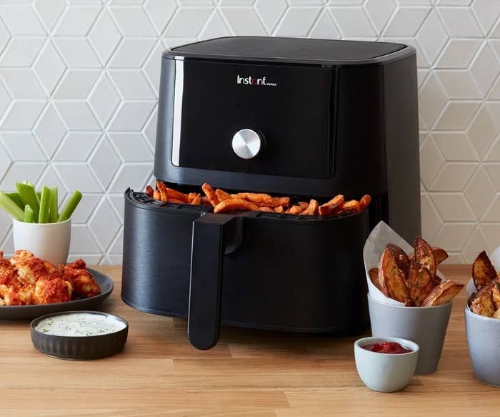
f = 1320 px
Q: What is the depth value of the white cup of potato wedges @ (413, 300)? Tell me briefly.
A: 131 centimeters from the camera.
Q: How much distance separates the camera from the black air fryer? Tell me briefly.
A: About 141 centimeters.
Q: Check: the fries in basket @ (257, 202) nearer than 80 centimeters to camera? Reply YES or NO.
A: NO
Q: Please tell me whether the air fryer basket @ (243, 269) or the spot at (100, 90) is farther from the camera. Answer in a sentence.
A: The spot at (100, 90) sits farther back.
Q: How far into the scene is the air fryer lid, counting from the camera? Answer in a sentence.
A: Its depth is about 145 centimeters.
